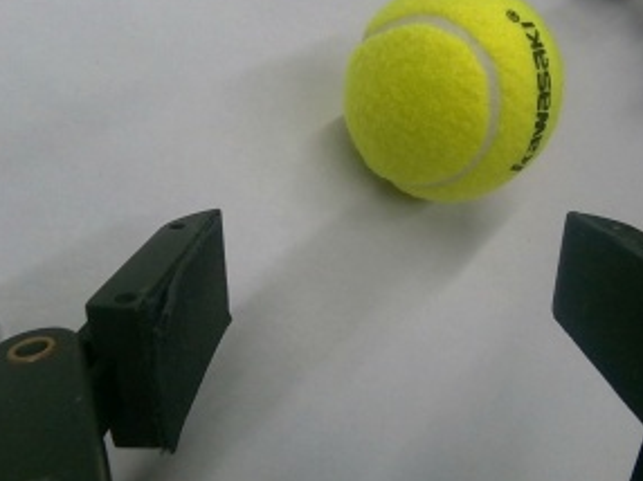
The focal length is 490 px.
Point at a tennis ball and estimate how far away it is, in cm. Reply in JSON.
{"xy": [455, 70], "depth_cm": 12.5}
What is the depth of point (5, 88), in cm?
14.0
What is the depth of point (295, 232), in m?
0.15
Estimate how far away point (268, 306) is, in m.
0.14
